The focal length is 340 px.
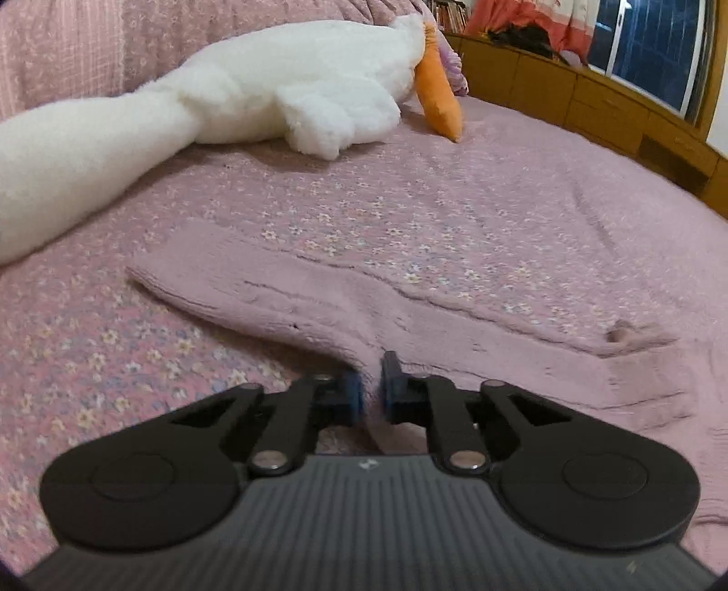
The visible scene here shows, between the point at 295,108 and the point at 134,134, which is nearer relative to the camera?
the point at 134,134

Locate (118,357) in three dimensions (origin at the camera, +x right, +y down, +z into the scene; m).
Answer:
(-0.132, 0.039, 0.138)

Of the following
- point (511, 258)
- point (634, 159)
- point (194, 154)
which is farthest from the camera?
point (634, 159)

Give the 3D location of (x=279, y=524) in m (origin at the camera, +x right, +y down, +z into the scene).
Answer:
(-0.015, 0.039, 0.043)

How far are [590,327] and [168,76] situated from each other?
1.532ft

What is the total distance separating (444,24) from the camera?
185.5 centimetres

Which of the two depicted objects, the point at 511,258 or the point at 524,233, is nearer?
the point at 511,258

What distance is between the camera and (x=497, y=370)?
16.4 cm

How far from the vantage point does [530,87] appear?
1.67 metres

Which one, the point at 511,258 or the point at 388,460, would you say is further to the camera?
the point at 511,258

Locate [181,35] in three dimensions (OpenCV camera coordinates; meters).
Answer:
(-0.266, -0.349, 0.325)

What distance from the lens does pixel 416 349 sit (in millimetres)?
169

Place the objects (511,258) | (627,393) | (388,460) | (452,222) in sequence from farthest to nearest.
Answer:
(452,222) → (511,258) → (627,393) → (388,460)

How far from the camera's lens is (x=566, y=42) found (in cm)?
160.9

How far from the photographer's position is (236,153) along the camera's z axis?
37.1 centimetres

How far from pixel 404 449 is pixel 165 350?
0.415 ft

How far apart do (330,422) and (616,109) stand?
2.33 metres

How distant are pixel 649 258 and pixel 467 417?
1.359ft

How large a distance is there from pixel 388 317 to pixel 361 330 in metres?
0.02

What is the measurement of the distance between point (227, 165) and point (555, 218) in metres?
0.39

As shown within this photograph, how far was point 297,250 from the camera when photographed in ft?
0.77

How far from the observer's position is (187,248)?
0.685 feet

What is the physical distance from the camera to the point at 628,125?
1.47 m
